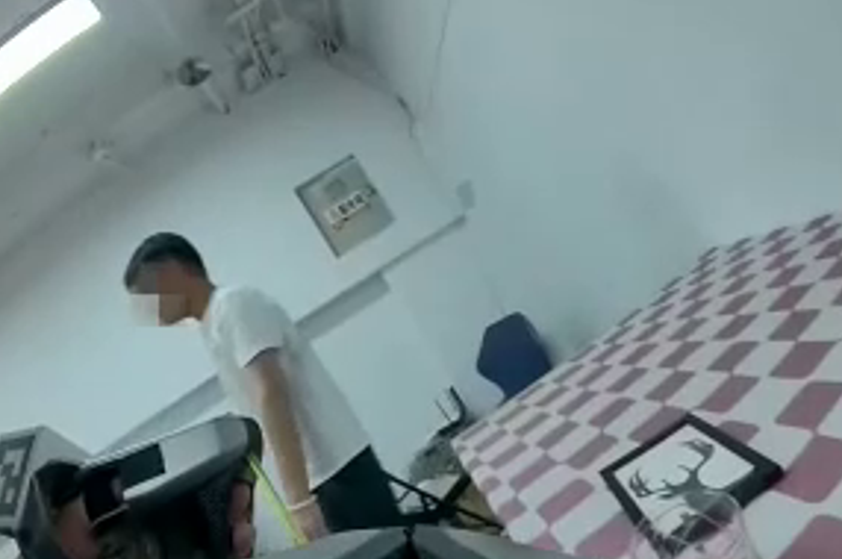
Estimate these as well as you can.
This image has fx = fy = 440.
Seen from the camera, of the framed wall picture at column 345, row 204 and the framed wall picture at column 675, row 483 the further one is the framed wall picture at column 345, row 204.
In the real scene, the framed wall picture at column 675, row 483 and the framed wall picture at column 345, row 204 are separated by 106.1 inches, point to point.
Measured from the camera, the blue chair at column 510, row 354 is 89.2 inches away.
